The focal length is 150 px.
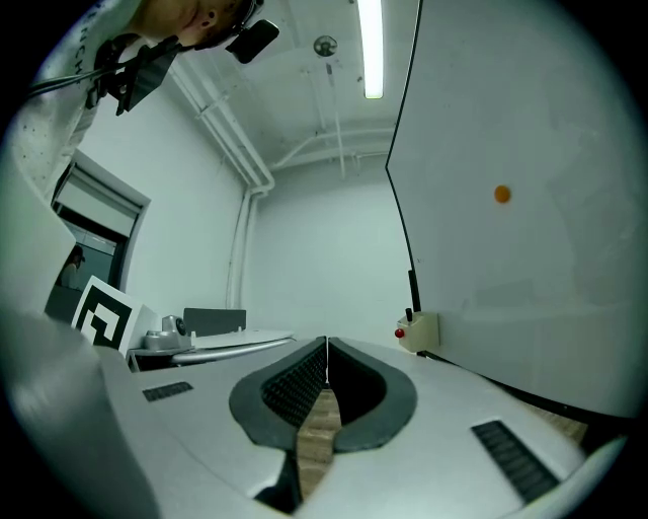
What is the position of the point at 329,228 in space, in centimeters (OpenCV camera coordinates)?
(7.2, -40.2, 206.1)

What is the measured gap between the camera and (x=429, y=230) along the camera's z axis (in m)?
0.456

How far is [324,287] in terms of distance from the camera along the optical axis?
6.315 feet

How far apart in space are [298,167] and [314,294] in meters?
2.086

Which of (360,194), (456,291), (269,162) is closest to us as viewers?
(456,291)

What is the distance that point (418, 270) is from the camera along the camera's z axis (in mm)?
548

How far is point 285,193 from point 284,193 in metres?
0.019

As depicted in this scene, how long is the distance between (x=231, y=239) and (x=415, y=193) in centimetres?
229.9

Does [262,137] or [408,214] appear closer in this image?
[408,214]

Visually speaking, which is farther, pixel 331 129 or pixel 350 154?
pixel 350 154

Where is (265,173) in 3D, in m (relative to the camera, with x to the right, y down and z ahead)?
(-0.904, -1.303, 2.114)

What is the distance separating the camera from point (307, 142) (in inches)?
80.60

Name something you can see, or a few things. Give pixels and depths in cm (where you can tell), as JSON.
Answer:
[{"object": "red knob", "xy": [402, 332]}, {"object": "marker", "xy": [409, 311], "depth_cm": 51.8}, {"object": "little box", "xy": [425, 332]}]

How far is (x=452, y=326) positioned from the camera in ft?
1.131

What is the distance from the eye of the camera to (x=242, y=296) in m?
1.958

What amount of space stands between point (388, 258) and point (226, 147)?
2695mm

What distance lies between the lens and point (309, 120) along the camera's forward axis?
1.862 metres

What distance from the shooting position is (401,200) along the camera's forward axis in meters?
0.645
